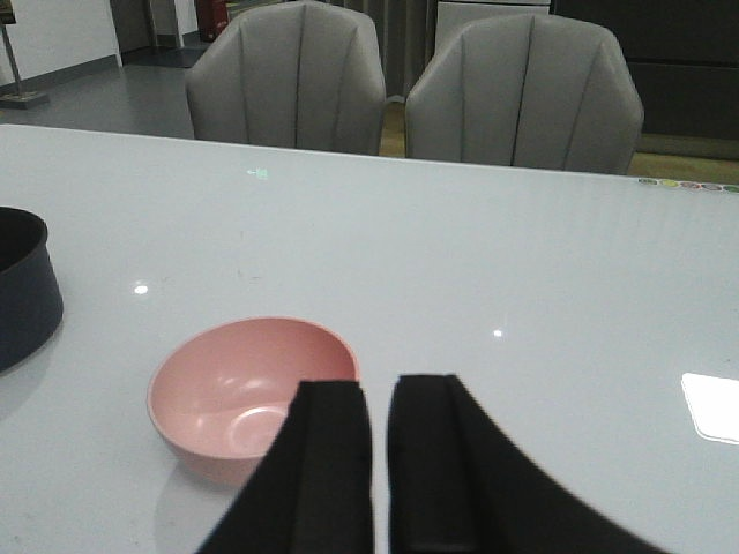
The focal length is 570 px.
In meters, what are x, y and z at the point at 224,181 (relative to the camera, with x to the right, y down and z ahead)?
(-0.202, -0.115, 0.806)

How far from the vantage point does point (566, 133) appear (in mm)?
1185

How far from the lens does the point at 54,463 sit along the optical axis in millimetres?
384

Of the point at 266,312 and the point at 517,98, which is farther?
the point at 517,98

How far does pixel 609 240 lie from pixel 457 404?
24.38 inches

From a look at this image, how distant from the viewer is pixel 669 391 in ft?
1.459

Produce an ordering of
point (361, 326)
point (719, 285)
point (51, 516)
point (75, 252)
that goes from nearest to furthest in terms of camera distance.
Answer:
point (51, 516) → point (361, 326) → point (719, 285) → point (75, 252)

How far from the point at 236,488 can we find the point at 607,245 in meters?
0.484

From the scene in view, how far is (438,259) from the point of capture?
0.619 m

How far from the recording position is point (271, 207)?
73.5 centimetres

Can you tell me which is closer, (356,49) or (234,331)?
(234,331)

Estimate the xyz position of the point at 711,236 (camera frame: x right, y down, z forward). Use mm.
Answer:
(400, -31, 666)

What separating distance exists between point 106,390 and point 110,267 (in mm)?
198

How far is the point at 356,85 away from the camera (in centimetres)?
124.8

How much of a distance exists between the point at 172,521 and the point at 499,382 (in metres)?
0.254

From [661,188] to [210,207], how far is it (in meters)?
0.604

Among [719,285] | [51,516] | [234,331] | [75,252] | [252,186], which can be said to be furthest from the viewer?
[252,186]

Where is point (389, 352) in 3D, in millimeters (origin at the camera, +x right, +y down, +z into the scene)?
(19, 76, 482)

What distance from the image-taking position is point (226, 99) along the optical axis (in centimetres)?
132.8

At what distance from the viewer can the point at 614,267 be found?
605 mm

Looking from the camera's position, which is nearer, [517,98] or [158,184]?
[158,184]

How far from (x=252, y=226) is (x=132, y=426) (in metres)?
0.320

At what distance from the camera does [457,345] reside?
492mm
